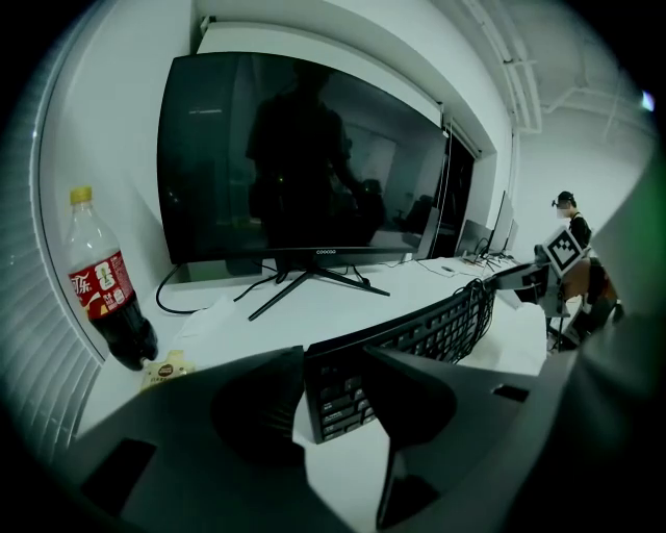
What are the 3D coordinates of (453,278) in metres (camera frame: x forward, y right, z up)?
(0.556, 0.498, -0.044)

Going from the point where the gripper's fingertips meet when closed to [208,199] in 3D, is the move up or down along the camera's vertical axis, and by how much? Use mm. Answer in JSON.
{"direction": "up", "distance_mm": 166}

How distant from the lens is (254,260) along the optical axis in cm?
38.0

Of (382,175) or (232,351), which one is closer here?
(232,351)

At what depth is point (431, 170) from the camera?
0.334 meters

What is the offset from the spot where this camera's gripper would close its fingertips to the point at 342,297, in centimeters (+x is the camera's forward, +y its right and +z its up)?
(26.7, 1.8, -1.8)

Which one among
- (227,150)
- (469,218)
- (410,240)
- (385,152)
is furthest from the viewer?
(469,218)

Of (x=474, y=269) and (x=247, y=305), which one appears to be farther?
(x=474, y=269)

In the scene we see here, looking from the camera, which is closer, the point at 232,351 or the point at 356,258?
the point at 232,351

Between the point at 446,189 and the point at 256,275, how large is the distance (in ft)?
5.508

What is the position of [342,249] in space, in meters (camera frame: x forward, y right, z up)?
(0.353, 0.024, 0.042)

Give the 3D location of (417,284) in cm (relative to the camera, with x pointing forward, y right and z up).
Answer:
(47.6, 27.9, -5.5)

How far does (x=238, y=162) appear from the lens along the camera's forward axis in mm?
200

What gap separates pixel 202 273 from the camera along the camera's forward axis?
35.1cm

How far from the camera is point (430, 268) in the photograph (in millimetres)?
633

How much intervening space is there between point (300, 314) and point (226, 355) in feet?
0.499

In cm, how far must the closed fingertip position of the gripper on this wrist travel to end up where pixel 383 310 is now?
26.0

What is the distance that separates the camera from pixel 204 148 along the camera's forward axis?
166 millimetres

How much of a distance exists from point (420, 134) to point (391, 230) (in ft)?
0.822

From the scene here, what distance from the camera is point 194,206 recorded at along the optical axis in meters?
0.201

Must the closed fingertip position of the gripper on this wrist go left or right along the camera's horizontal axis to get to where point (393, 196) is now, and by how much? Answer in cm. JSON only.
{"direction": "right", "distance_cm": 13.5}

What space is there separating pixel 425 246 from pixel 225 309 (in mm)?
771

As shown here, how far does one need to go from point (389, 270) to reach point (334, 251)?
0.303 m

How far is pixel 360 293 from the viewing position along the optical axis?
40.2cm

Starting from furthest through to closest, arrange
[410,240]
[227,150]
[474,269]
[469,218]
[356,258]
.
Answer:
[469,218] → [474,269] → [356,258] → [410,240] → [227,150]

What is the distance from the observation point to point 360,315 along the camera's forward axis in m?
0.320

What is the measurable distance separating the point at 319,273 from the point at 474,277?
724 millimetres
